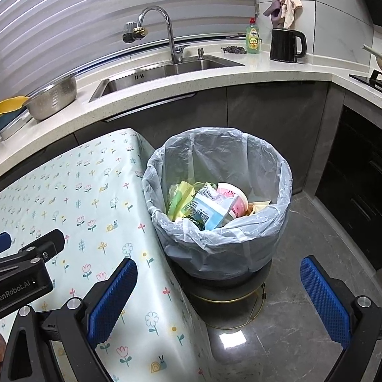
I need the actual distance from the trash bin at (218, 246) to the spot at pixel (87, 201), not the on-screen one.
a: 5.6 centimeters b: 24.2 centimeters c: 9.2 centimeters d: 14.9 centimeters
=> b
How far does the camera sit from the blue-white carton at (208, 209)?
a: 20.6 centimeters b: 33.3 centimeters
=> b
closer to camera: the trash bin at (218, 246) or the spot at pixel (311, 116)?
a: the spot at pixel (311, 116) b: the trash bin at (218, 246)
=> b
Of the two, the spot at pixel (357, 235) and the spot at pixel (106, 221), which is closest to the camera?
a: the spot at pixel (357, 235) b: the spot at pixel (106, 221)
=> b
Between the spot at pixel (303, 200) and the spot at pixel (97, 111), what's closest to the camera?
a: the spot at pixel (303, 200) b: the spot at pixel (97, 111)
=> b
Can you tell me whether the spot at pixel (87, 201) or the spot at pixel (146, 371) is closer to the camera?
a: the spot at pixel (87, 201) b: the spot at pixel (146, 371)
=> b
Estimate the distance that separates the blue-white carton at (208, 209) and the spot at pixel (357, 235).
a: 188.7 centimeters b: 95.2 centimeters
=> b
